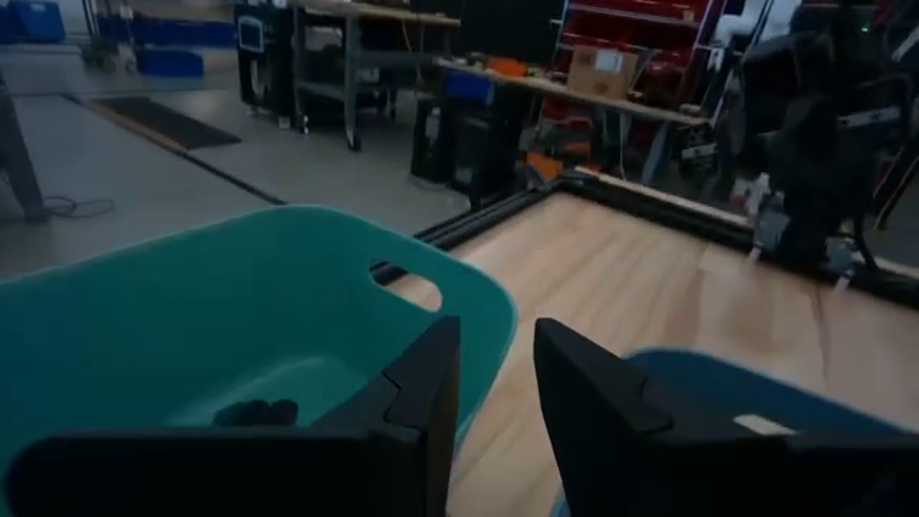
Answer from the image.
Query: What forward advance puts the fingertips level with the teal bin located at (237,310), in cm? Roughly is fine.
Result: 17 cm
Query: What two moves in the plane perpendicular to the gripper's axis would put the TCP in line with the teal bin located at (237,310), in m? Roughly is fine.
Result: 0.16 m to the left / 0.08 m down
